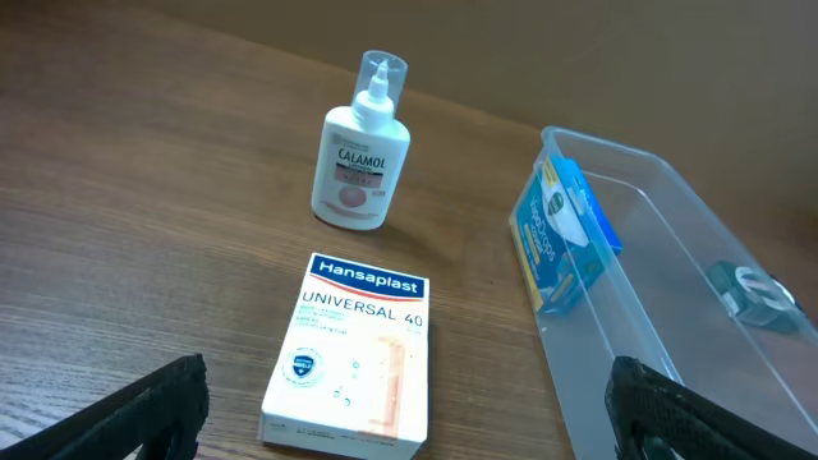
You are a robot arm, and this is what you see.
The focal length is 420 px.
Which way, up or down in the wrist camera picture, should the jaws move so they point straight at the white Hansaplast box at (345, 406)?
=> down
Is the small Calamol bottle on the gripper's right or left side?
=> left
Tell me the along-axis distance from the gripper's tips to the container at (743, 353). Measure in metres. Digits only.
=> 0.151
With respect to the gripper, is the white Hansaplast box located on the left or on the right?
=> left
In the end effector frame, what up/down move lines me up with the small Calamol bottle? Measure in metres. Digits only. Count up as positive.
=> +0.003
Operator question: is the container at (743, 353) on the right of the gripper? Yes or no?
=> Yes
How far ahead, along the approach direction, is the small Calamol bottle from the gripper fingers? Measure in metres. Digits only.
=> 0.215
